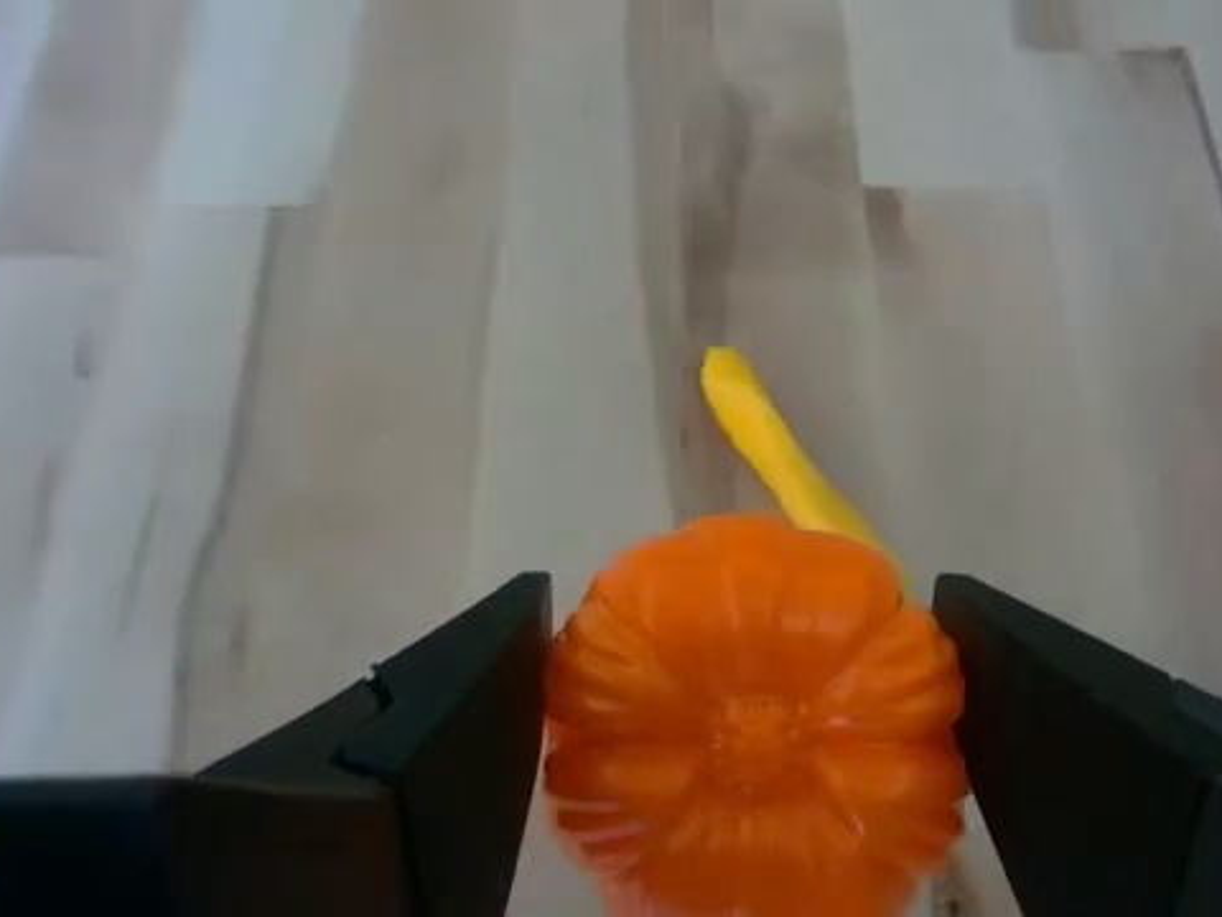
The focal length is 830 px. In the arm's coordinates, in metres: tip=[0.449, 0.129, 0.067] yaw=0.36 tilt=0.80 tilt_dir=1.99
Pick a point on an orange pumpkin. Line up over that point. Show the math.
Orange pumpkin: at (749, 686)
Going straight down, the gripper lands at: (742, 610)
Gap right in the picture ~ 0.000 m
Gap up in the picture ~ -0.013 m
Picture right, in the arm's axes = (cos(yaw), sin(yaw)) = (cos(0.36), sin(0.36)) = (0.936, 0.352)
Picture up, in the arm's axes = (-sin(yaw), cos(yaw)) = (-0.352, 0.936)
Move = gap right * picture right + gap up * picture up = 0.000 * (0.936, 0.352) + (-0.013) * (-0.352, 0.936) = (0.005, -0.012) m
New position = tip + move = (0.449, 0.129) + (0.005, -0.012) = (0.454, 0.117) m
Distance to move = sqrt(0.005**2 + (-0.012)**2) = 0.013 m
Lined up before moving (within 0.02 m)? 0.013 < 0.02, so yes
